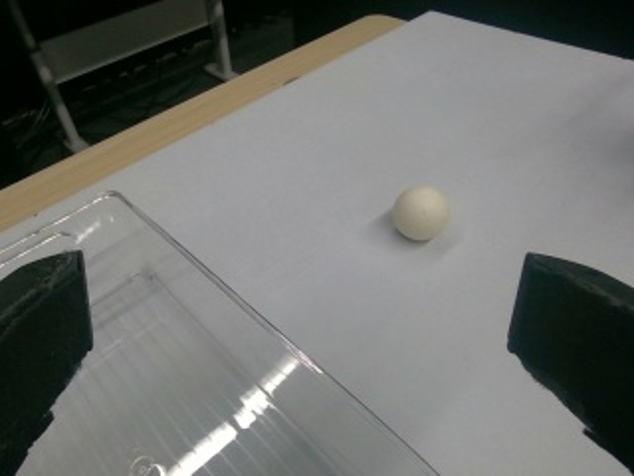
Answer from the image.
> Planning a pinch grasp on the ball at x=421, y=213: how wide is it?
0.041 m
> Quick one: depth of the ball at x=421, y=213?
0.297 m
